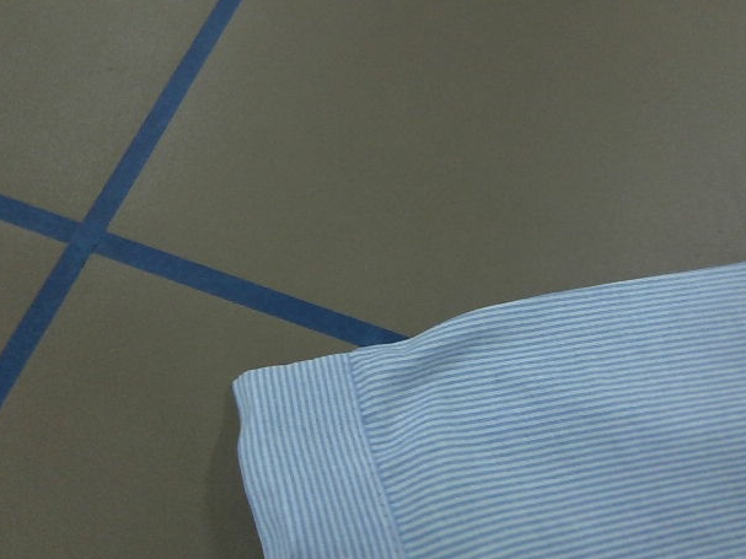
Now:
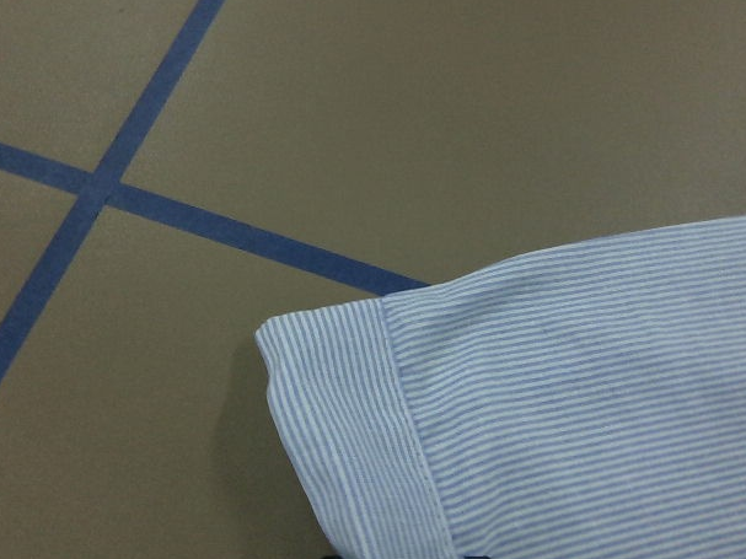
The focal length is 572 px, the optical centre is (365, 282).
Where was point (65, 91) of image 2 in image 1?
[58, 145]
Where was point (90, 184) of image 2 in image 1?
[79, 233]
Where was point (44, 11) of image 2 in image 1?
[40, 69]
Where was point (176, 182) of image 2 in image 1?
[157, 231]
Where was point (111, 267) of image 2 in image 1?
[96, 310]
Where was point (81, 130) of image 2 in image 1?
[72, 182]
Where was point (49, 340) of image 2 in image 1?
[39, 379]
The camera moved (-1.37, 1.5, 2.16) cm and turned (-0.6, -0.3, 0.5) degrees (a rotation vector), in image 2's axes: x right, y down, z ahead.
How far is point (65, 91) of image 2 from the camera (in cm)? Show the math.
Match in image 1: (58, 145)
Lens distortion: small
Without the rotation = (58, 145) rotated by (0.6, 0.3, -0.5) degrees = (60, 142)
Parallax in y = 142 - 91 = 51 px
Pixels from centre = 142 - 282 = -140 px
Depth = (focal length * move down - pixels from centre * move ahead) / parallax = (572 * 1.5 - (-140) * 2.16) / 51 = (858 - (-302.4)) / 51 = 1160.4 / 51 = 22.8 cm
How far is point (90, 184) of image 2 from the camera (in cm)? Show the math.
Match in image 1: (79, 233)
Lens distortion: small
Without the rotation = (79, 233) rotated by (0.6, 0.3, -0.5) degrees = (82, 230)
Parallax in y = 230 - 184 = 46 px
Pixels from centre = 230 - 282 = -52 px
Depth = (focal length * move down - pixels from centre * move ahead) / parallax = (572 * 1.5 - (-52) * 2.16) / 46 = (858 - (-112.32)) / 46 = 970.32 / 46 = 21.1 cm
